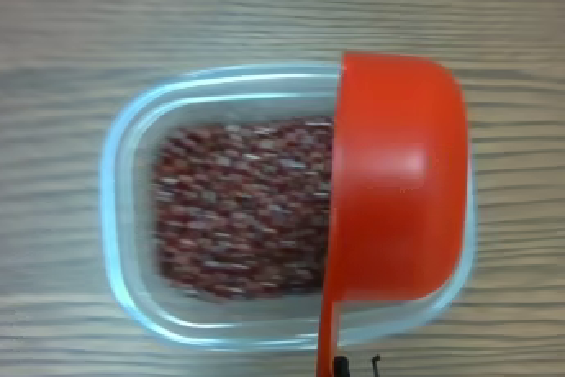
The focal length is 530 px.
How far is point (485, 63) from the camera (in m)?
0.315
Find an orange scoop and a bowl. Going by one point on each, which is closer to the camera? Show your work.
Orange scoop: pixel (400, 135), depth ≈ 10.9 cm
Bowl: pixel (266, 90), depth ≈ 22.8 cm
Depths: 10.9 < 22.8
Closer: orange scoop
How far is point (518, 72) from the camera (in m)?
0.318
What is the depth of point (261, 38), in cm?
29.4
